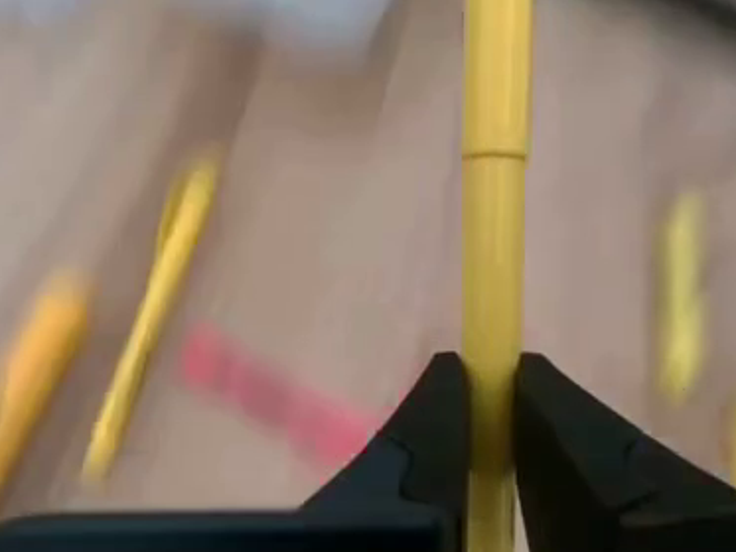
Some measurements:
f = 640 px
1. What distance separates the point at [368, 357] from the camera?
0.288 metres
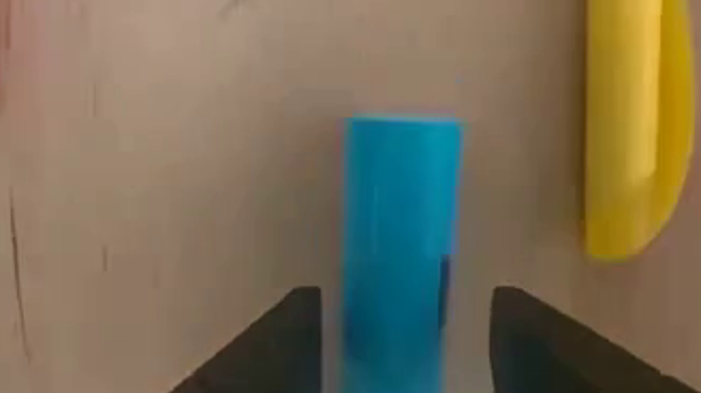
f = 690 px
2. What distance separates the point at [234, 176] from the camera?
0.117 metres
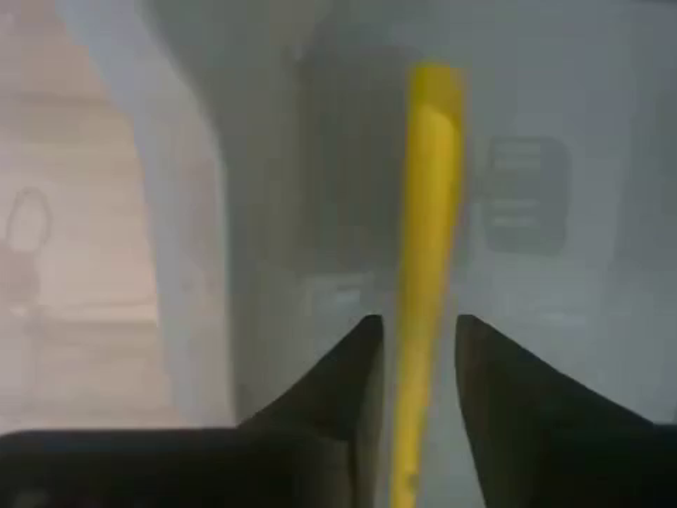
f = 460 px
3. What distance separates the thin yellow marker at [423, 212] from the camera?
0.119 metres
